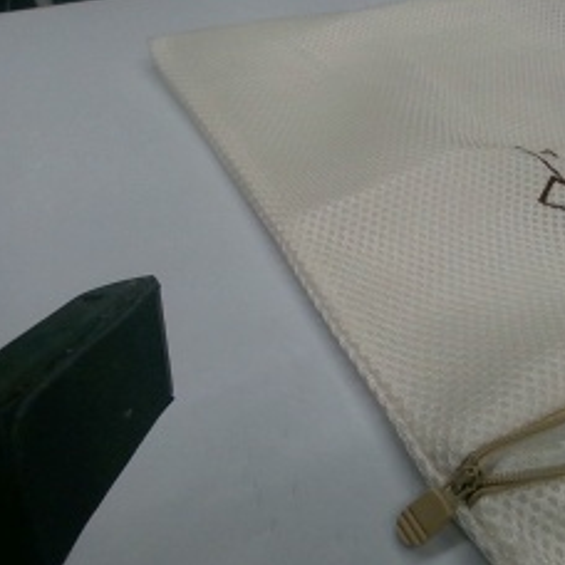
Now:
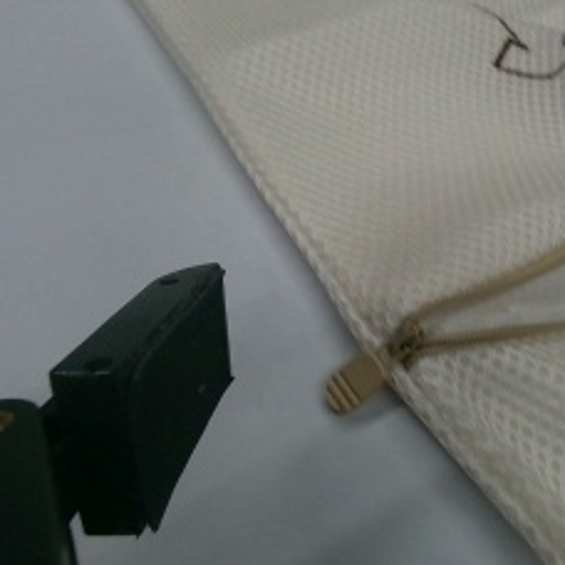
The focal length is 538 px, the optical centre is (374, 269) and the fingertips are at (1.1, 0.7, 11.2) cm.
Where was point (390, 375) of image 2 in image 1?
[454, 512]
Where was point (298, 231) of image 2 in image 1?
[369, 374]
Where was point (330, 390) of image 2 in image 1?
[400, 525]
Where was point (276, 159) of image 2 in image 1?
[347, 306]
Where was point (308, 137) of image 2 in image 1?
[375, 284]
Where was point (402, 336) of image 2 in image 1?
[462, 476]
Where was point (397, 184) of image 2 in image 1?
[455, 324]
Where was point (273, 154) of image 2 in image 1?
[345, 302]
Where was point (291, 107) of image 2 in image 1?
[360, 257]
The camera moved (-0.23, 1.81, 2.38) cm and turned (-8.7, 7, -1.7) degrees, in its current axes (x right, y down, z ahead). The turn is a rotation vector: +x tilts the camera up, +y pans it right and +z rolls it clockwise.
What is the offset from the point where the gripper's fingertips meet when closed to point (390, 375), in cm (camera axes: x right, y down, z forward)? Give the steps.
Same point in image 1: (454, 512)
Lens distortion: small
With the camera's turn undone = (454, 512) rotated by (8.7, -7, 1.7) degrees = (379, 419)
Parallax in y = 419 - 375 = 44 px
Pixels from centre = 419 - 269 = 150 px
Depth = (focal length · move down - pixels from centre · move ahead) / parallax = (538 · 1.81 - 150 · 2.38) / 44 = (973.78 - 357) / 44 = 616.78 / 44 = 14.0 cm
Right of the camera = (x - centre x) · depth / focal length = (390 - 374) · 14.0 / 538 = 0.4 cm
Down from the camera = (y - centre y) · depth / focal length = (375 - 269) · 14.0 / 538 = 2.8 cm
Offset = (right, down, depth) - fingertips = (0.4, 2.8, 14.0) - (1.1, 0.7, 11.2) = (-0.7, 2.1, 2.8) cm
Would closing now pinch that exact spot? no
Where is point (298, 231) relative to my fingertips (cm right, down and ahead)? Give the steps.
Same point in image 1: (369, 374)
Lens distortion: small
With the camera's turn undone = (369, 374) rotated by (8.7, -7, 1.7) degrees = (302, 290)
Parallax in y = 290 - 231 = 59 px
Pixels from centre = 290 - 269 = 21 px
Depth = (focal length · move down - pixels from centre · move ahead) / parallax = (538 · 1.81 - 21 · 2.38) / 59 = (973.78 - 49.98) / 59 = 923.8 / 59 = 15.7 cm
Right of the camera = (x - centre x) · depth / focal length = (298 - 374) · 15.7 / 538 = -2.2 cm
Down from the camera = (y - centre y) · depth / focal length = (231 - 269) · 15.7 / 538 = -1.1 cm
Offset = (right, down, depth) - fingertips = (-2.2, -1.1, 15.7) - (1.1, 0.7, 11.2) = (-3.3, -1.8, 4.5) cm
Would closing now pinch that exact spot? no
